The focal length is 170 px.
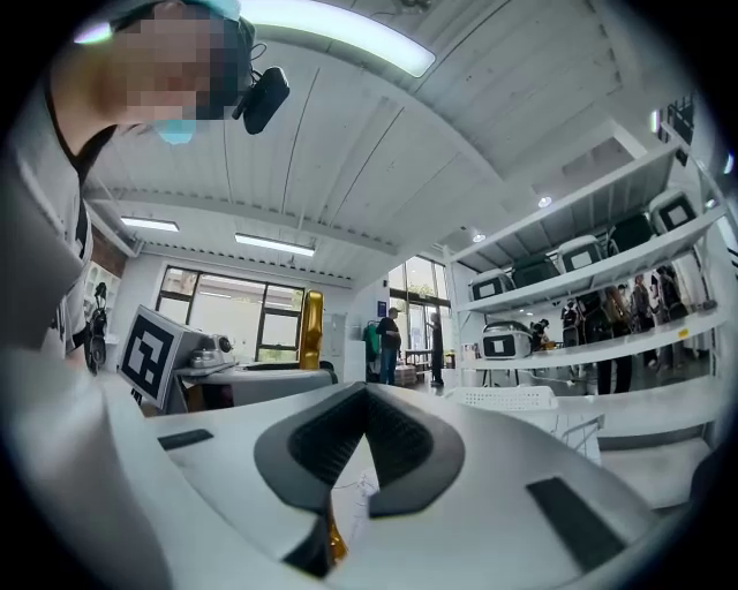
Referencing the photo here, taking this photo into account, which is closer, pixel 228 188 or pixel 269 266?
pixel 228 188

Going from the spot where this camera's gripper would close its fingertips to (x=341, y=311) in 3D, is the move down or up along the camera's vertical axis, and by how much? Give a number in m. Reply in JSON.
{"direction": "down", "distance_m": 0.302}

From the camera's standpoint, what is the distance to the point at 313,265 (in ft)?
11.442

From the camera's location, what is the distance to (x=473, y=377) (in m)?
3.114

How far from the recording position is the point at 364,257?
3.196 meters

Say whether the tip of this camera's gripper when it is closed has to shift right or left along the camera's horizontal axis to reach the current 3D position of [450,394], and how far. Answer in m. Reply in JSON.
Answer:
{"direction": "right", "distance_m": 0.323}

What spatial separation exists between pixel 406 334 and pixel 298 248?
331.0 centimetres

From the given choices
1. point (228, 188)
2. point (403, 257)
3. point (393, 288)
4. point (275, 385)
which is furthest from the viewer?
point (393, 288)

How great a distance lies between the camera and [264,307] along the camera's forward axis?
3.381 meters

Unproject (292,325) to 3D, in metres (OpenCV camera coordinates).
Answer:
(-1.642, 0.650, 3.584)

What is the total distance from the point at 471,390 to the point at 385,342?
8.338 ft

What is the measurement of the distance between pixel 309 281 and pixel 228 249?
1.786m

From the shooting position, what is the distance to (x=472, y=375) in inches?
128.62

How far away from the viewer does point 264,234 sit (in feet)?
8.084

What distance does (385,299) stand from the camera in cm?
439.0

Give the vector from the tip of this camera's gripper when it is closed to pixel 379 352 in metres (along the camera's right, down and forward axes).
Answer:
(0.263, 1.126, 3.419)

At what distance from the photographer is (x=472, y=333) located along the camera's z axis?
4615mm

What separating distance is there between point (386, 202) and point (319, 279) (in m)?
2.385

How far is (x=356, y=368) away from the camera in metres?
3.325

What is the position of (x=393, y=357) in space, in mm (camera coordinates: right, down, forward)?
(465, 1108, 2977)

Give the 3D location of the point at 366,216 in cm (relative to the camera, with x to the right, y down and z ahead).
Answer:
(-2.1, -104.6, 215.5)

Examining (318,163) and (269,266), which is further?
(269,266)

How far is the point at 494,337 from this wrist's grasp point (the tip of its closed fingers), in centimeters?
123.1

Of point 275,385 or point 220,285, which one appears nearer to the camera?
point 275,385

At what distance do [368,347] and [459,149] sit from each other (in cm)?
359.9

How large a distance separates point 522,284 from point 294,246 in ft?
7.999

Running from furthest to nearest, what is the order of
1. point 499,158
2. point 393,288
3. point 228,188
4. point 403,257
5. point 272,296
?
point 393,288 → point 272,296 → point 403,257 → point 228,188 → point 499,158
